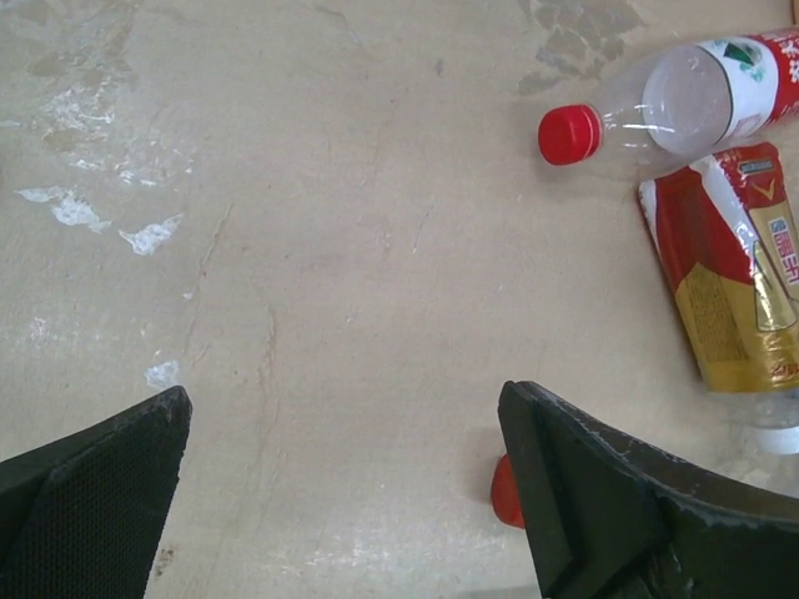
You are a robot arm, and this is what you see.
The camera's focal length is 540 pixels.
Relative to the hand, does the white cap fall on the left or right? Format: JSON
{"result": "right"}

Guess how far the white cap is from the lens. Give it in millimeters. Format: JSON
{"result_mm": 313}

